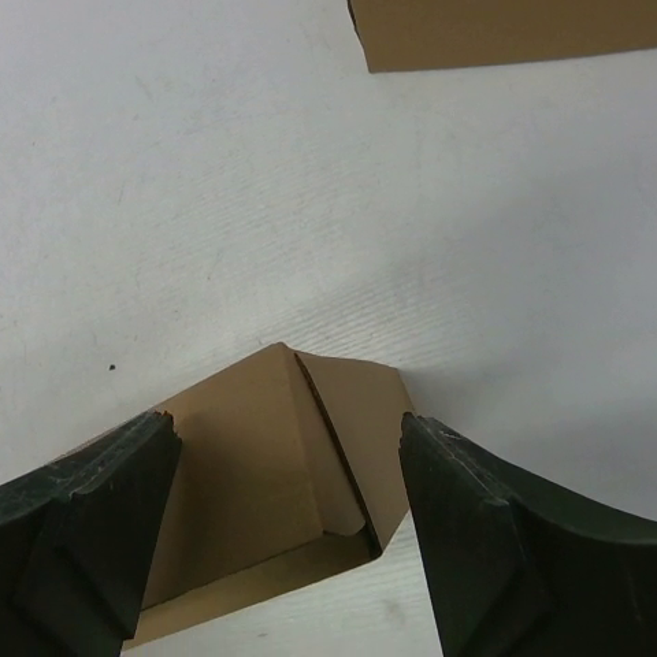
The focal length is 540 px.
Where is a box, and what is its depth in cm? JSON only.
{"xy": [288, 493], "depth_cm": 12.7}
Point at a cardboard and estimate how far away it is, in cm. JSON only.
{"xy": [407, 34], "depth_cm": 31.0}
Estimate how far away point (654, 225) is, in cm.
28.7
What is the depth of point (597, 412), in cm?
28.8
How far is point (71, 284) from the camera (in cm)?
41.4
